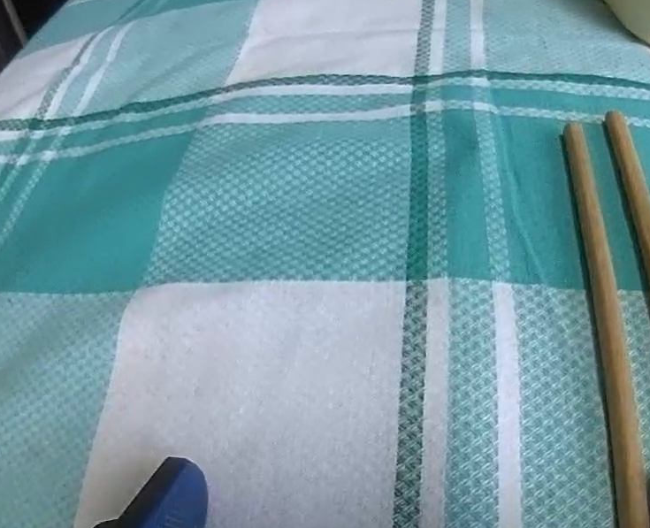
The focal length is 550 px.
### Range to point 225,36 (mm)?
238 millimetres

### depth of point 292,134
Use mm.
182 millimetres

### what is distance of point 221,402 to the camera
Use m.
0.126 metres

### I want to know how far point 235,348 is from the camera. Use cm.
13.4 centimetres

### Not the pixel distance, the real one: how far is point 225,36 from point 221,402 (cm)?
17.9 centimetres

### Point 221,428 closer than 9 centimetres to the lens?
no

